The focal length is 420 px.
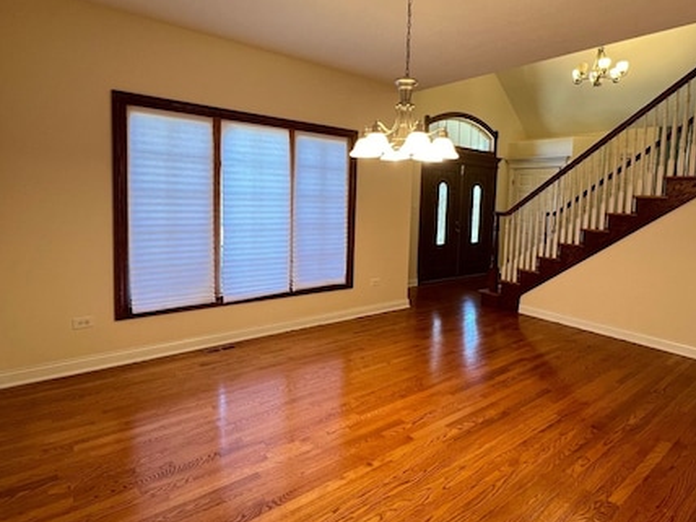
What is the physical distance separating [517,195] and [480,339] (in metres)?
4.71

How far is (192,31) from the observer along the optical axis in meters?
3.70

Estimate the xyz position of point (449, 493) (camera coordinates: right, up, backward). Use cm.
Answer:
(52, -116, -216)

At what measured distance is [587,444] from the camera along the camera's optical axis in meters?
2.53

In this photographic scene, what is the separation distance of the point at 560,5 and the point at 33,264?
4.23 m

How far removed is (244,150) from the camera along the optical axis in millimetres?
4114

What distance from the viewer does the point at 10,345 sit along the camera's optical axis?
11.1 feet

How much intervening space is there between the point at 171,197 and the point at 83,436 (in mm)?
1911

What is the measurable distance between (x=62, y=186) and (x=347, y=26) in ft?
8.25

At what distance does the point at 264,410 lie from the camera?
301 cm

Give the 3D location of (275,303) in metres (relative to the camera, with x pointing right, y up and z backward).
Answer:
(-0.72, -0.43, -4.57)

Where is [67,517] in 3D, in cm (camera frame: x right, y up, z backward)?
(-122, -112, -209)

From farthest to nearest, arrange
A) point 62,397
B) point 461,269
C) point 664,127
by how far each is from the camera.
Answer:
point 461,269
point 664,127
point 62,397

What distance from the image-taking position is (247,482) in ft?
7.54

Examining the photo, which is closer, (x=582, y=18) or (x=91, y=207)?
(x=582, y=18)

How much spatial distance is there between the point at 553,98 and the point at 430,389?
6146 mm

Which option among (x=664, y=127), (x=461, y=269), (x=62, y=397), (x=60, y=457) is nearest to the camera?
(x=60, y=457)

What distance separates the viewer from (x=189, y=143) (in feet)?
12.6

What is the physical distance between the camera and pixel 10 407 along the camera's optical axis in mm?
3113

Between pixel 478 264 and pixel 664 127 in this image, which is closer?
pixel 664 127

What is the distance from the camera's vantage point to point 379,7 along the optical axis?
2.96 meters

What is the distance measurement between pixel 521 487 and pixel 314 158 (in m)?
3.53

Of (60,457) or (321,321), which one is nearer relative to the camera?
(60,457)
